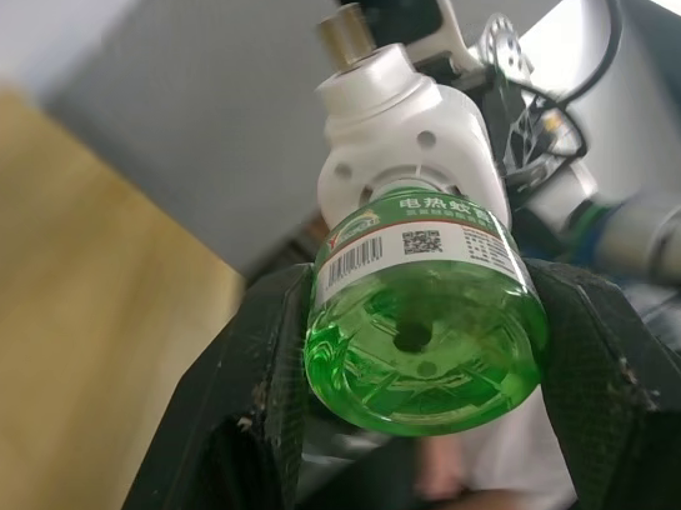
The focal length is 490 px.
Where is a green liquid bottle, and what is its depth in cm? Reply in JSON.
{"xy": [426, 334], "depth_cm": 8.2}
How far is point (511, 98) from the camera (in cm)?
21.8
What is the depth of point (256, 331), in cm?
7.3
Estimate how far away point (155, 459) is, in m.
0.057
